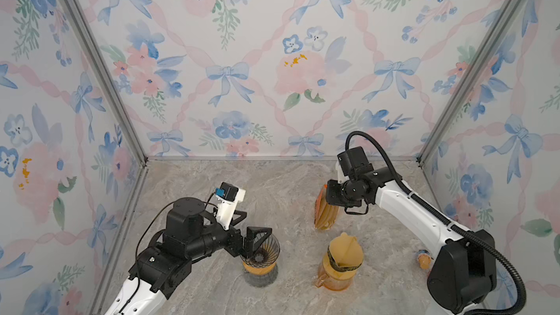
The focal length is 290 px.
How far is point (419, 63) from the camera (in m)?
0.974
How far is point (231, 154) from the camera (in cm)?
127.4
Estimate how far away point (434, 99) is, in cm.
107.4
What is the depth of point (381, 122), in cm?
116.0
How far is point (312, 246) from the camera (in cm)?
98.7
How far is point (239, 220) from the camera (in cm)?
72.0
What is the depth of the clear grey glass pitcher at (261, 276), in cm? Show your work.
True size: about 9.6 cm
Edge pixels: (245, 279), (277, 274)
Size in pixels = sqrt((277 - 245)^2 + (279 - 274)^2) = 32 px
Distance from the camera = focal length * true size / size in pixels = 290 * 9.6 / 32 = 87.0 cm
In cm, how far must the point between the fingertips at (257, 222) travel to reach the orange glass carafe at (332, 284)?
36.4
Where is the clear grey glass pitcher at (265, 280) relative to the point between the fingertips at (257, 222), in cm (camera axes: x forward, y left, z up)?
16.5, -1.6, -18.8
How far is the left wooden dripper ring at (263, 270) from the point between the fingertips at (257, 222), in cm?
18.9
